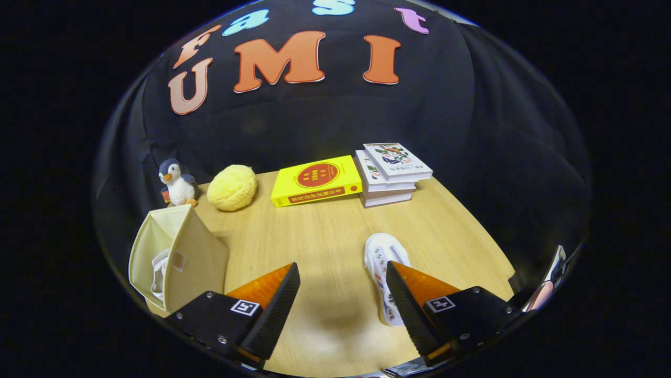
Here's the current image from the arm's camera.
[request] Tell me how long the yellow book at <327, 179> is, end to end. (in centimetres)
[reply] Around 26.5 centimetres
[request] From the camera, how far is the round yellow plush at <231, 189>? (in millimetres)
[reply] Around 417 millimetres
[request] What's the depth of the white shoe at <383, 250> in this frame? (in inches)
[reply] Around 11.8 inches
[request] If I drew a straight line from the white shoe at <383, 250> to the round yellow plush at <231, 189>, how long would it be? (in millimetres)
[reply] Around 426 millimetres
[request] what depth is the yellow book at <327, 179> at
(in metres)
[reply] Around 0.504 metres
